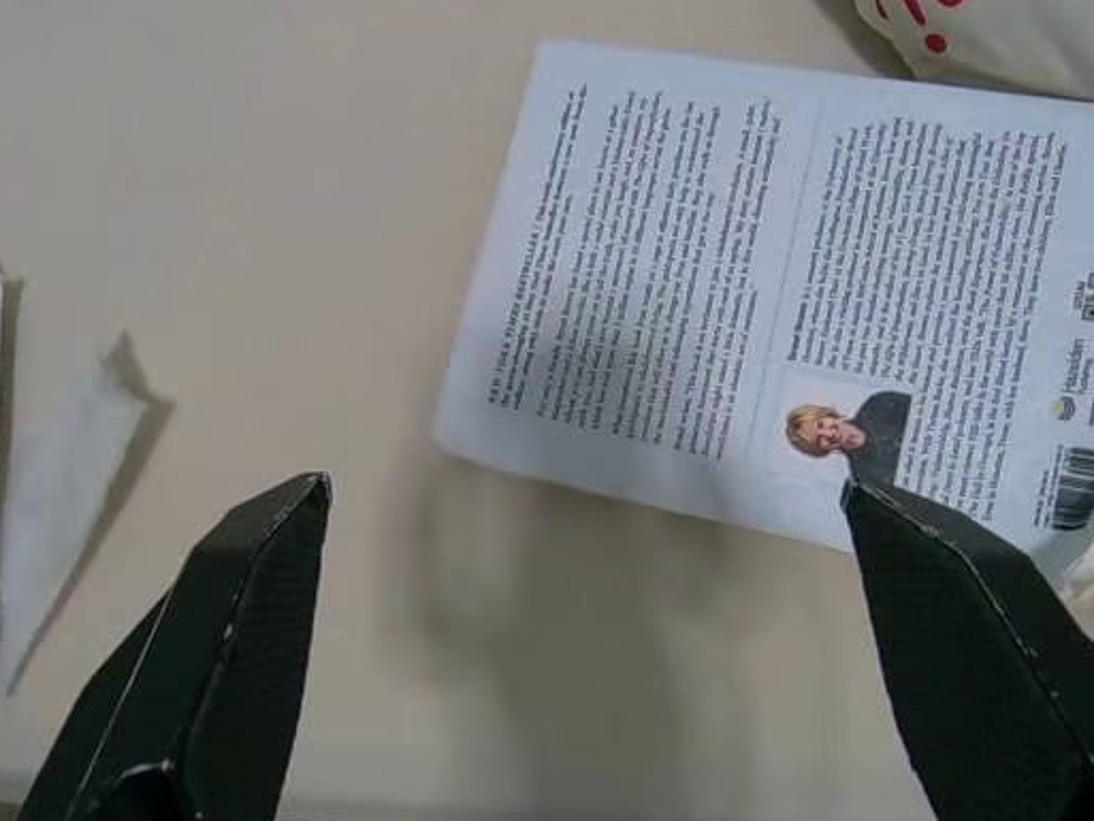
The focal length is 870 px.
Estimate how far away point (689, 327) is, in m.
0.246
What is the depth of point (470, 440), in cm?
26.2
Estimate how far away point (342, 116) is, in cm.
29.1
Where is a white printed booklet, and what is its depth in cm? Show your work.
Location: (817, 310)
Endpoints: (782, 534), (852, 76)
Size in pixels = √((852 - 782)² + (534 - 76)²) = 463 px
True size ≈ 13.6 cm
Distance from the camera = focal length · true size / size in pixels = 870 · 13.6 / 463 = 25.6 cm
